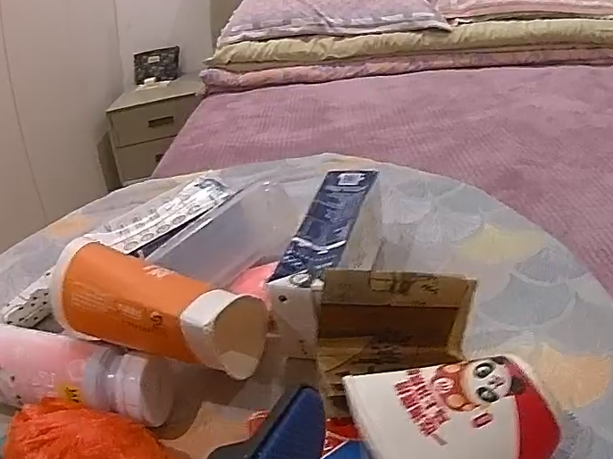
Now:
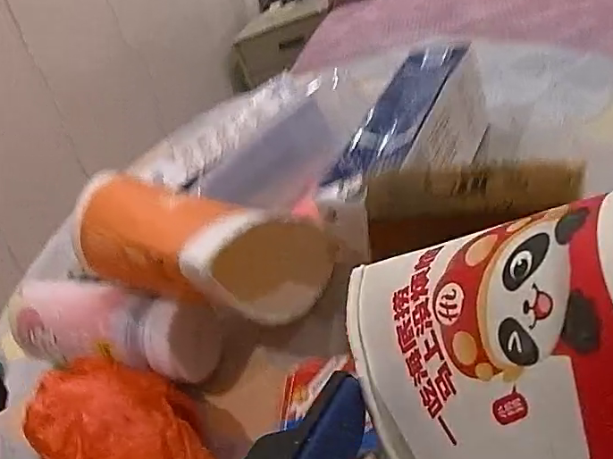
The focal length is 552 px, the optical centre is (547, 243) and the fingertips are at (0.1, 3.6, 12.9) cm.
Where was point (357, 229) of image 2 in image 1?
[303, 311]
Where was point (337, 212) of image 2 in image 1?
[286, 295]
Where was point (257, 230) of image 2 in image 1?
[236, 304]
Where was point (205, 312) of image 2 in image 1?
[167, 368]
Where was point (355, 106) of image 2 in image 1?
[279, 211]
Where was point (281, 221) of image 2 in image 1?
[249, 298]
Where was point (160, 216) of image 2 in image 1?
[150, 281]
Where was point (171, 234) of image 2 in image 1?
[166, 298]
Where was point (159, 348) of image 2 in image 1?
[131, 394]
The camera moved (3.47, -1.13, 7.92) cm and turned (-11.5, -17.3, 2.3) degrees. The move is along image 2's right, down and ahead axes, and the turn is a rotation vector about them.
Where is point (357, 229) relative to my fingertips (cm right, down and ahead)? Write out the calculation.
In image 1: (303, 311)
Lens distortion: too large to triangulate
Estimated depth ≈ 21.2 cm
Right of the camera ≈ -7.6 cm
Down from the camera ≈ -0.5 cm
Offset = (right, down, depth) − fingertips = (-7.6, -0.5, 21.2) − (0.1, 3.6, 12.9) = (-7.7, -4.1, 8.3) cm
Between the fingers? no
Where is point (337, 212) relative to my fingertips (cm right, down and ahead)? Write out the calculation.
In image 1: (286, 295)
Lens distortion: too large to triangulate
Estimated depth ≈ 20.7 cm
Right of the camera ≈ -8.3 cm
Down from the camera ≈ -1.2 cm
Offset = (right, down, depth) − fingertips = (-8.3, -1.2, 20.7) − (0.1, 3.6, 12.9) = (-8.4, -4.8, 7.8) cm
Between the fingers? no
